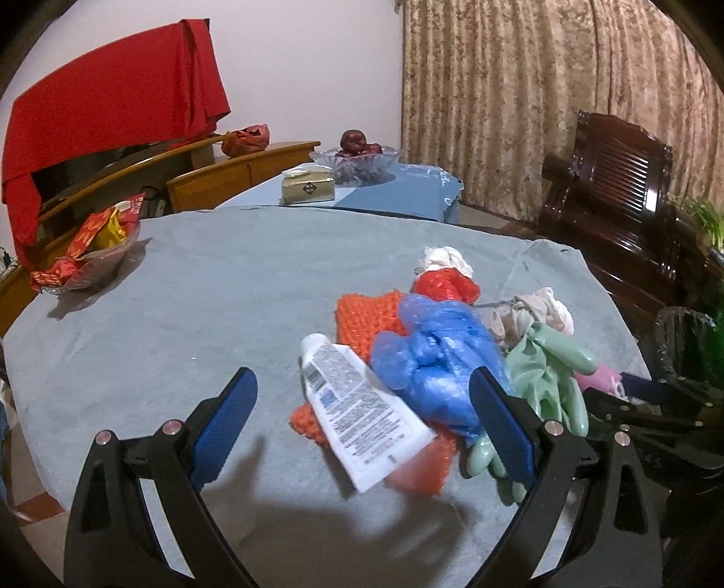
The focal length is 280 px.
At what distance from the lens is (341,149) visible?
2.415ft

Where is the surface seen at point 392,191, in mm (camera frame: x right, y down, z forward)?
(69, -265, 658)

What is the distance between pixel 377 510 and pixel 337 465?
0.04 metres

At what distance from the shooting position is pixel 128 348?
0.23m

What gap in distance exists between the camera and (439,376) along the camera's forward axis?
5.62 inches

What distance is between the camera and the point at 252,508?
0.415 feet

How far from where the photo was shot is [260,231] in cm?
45.3

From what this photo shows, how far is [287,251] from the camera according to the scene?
1.288 feet

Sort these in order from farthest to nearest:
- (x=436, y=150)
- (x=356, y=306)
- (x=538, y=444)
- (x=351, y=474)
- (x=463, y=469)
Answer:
1. (x=436, y=150)
2. (x=356, y=306)
3. (x=463, y=469)
4. (x=351, y=474)
5. (x=538, y=444)

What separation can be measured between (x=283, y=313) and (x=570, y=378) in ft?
0.87

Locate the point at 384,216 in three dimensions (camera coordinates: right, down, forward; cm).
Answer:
(3.8, -15.2, 50.9)

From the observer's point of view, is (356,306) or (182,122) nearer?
(356,306)

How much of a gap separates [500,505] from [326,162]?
770 mm

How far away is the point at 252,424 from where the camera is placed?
178 mm

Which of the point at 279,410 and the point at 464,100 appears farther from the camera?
the point at 464,100

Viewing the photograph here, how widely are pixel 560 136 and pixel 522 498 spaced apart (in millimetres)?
2126

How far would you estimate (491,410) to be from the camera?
3.41 inches

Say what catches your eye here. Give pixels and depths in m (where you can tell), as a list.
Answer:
- dark wooden armchair (620, 190)
- blue plastic bag (434, 356): 0.150 m
- tissue box (307, 187): 0.564 m
- orange knitted cloth (367, 316): 0.236 m
- white tube (358, 416): 0.147 m
- grey-blue tablecloth (190, 290): 0.324 m
